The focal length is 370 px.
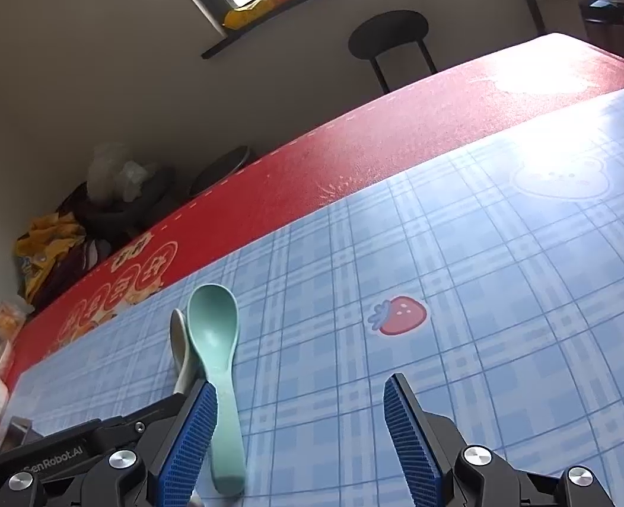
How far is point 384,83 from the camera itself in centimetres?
100.1

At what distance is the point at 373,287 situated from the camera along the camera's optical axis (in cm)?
20.3

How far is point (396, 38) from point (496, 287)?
982mm

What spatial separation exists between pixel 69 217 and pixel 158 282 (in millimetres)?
848

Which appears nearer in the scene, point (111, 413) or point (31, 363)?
point (111, 413)

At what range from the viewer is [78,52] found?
3.090 feet

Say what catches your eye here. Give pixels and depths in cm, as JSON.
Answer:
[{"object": "green spoon", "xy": [215, 344], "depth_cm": 22.1}, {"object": "beige spoon", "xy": [181, 344], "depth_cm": 22.4}]

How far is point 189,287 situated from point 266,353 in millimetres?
146

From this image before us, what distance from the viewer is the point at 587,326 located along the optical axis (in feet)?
0.39

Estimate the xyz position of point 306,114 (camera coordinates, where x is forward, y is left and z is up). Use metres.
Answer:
(1.126, 0.013, 0.449)

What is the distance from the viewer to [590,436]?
8.9cm

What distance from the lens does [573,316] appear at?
12.6cm

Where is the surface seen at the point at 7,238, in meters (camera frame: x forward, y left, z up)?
(0.908, 1.003, 0.088)

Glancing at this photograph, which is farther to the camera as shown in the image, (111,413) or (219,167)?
(219,167)

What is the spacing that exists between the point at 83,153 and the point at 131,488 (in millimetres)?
1447

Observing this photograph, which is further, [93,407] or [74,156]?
[74,156]

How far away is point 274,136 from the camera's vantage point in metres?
1.17

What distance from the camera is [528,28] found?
2.916 feet
